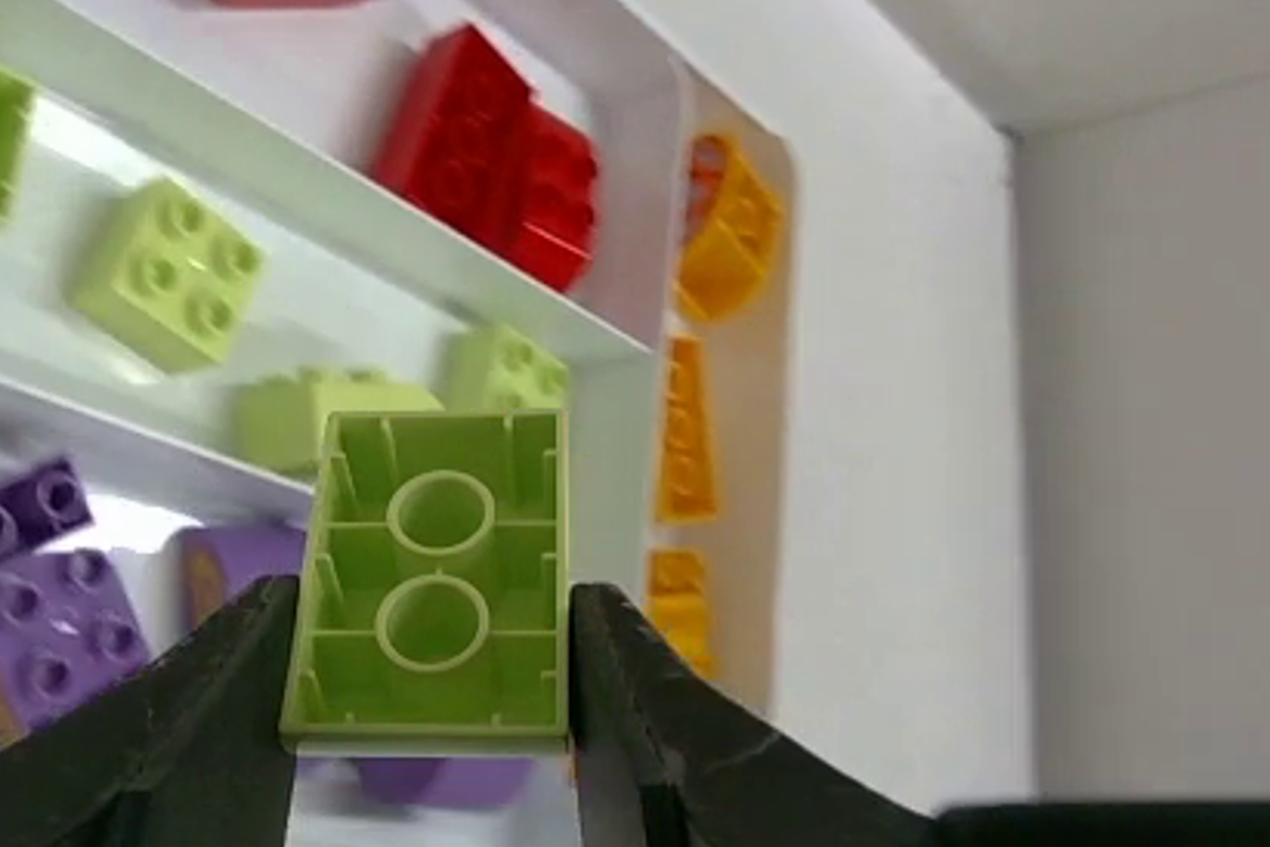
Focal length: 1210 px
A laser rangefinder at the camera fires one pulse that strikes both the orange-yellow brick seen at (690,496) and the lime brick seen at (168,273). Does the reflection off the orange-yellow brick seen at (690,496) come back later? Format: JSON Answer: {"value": "yes"}
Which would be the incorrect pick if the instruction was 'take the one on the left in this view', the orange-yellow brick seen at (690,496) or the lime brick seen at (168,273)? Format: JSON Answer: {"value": "the orange-yellow brick"}
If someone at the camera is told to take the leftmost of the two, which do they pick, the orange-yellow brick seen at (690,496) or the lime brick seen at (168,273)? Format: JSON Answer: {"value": "the lime brick"}
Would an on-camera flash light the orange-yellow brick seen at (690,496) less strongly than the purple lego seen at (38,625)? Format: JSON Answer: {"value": "yes"}
